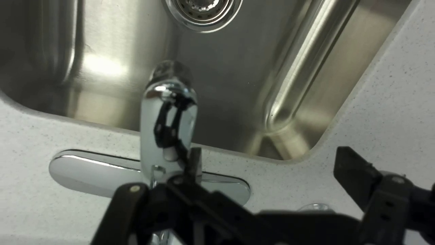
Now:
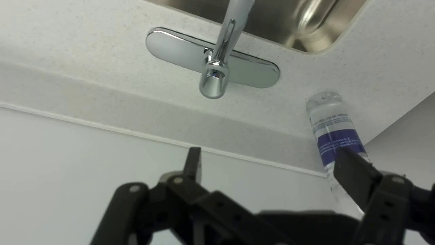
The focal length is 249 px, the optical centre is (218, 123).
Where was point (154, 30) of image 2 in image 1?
[63, 155]
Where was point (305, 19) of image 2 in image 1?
[271, 112]
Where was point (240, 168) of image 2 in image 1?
out of view
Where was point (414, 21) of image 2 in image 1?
[407, 118]
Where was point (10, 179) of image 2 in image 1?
out of view
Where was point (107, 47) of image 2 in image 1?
out of view
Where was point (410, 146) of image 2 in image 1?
out of view
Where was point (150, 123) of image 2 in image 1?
out of view
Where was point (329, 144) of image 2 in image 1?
out of view
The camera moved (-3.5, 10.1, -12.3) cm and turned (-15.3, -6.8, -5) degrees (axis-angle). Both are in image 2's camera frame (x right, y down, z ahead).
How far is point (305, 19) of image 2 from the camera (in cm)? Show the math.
In image 1: (271, 112)
Lens distortion: small
Corrected for the turn = (271, 112) rotated by (15.3, 6.8, 5) degrees = (310, 48)
Shift in y = 48 − 19 = 29 px
Pixels from centre = 48 − 123 = -75 px
Depth = (focal length × move down − pixels from centre × move ahead) / shift = (249 × 10.1 − (-75) × (-12.3)) / 29 = (2514.9 − 922.5) / 29 = 1592.4 / 29 = 54.9 cm
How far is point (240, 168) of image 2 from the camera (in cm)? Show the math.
In image 1: out of view, so can't triangulate
Depth ≈ 51.4 cm
